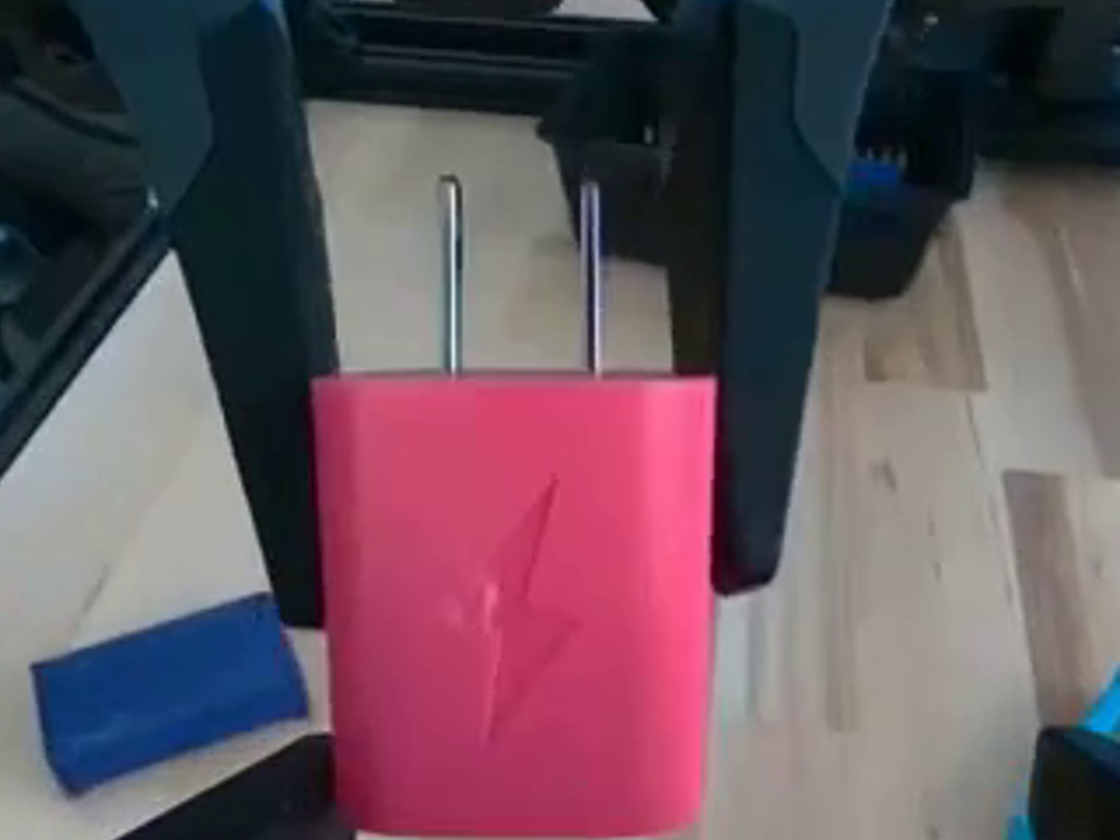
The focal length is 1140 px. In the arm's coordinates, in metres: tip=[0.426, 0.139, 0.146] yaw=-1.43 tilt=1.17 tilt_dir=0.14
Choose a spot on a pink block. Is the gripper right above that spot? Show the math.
Pink block: pixel (512, 488)
Going straight down, the gripper lands at: (721, 768)
Error right in the picture ≈ -0.018 m
Error up in the picture ≈ 0.004 m
Picture right, in the arm's axes = (cos(yaw), sin(yaw)) = (cos(-1.43), sin(-1.43)) = (0.140, -0.990)
Picture up, in the arm's axes = (-sin(yaw), cos(yaw)) = (0.990, 0.140)
Move = error right × picture right + error up × picture up = -0.018 × (0.140, -0.990) + 0.004 × (0.990, 0.140) = (0.001, 0.018) m
New position = tip + move = (0.426, 0.139) + (0.001, 0.018) = (0.427, 0.157) m
Length of the move = √(0.001² + 0.018²) = 0.018 m
Lined up (within 0.02 m)? 0.018 < 0.02, so yes
